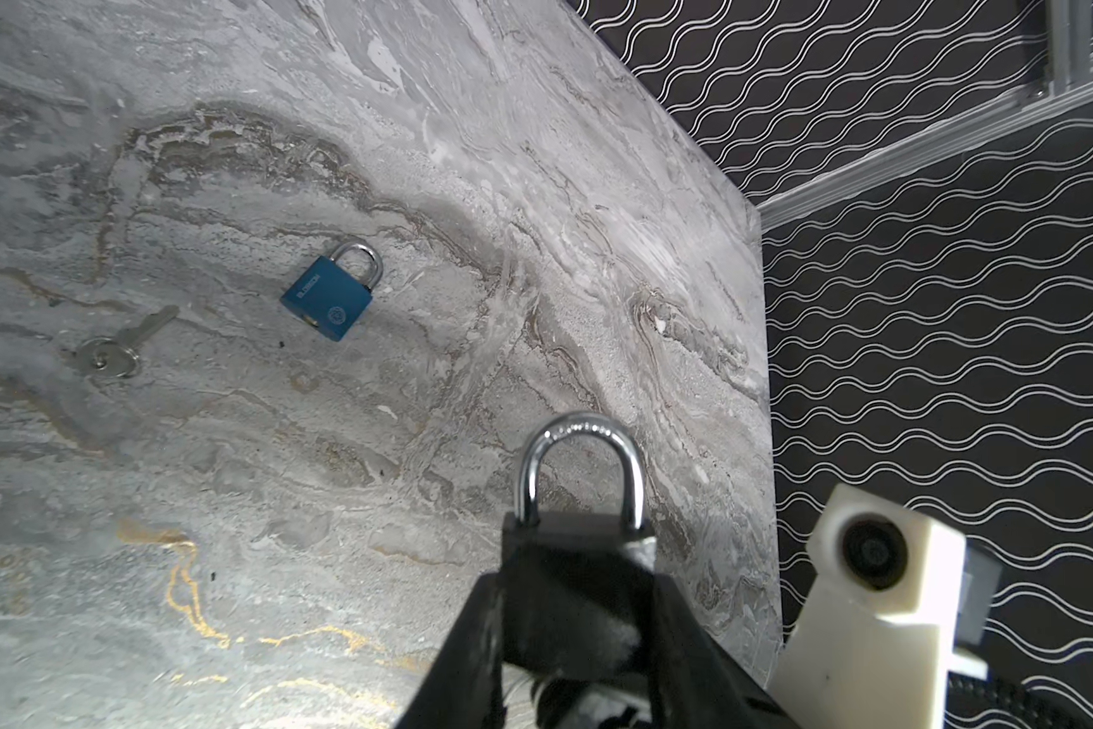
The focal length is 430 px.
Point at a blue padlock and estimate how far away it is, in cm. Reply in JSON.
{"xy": [330, 296], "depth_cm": 25.7}
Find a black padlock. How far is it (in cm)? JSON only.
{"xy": [577, 526], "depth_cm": 8.8}
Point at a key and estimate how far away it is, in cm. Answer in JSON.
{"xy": [123, 346], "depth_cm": 20.3}
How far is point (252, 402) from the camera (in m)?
0.235
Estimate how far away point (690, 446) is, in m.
0.515
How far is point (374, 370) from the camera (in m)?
0.282
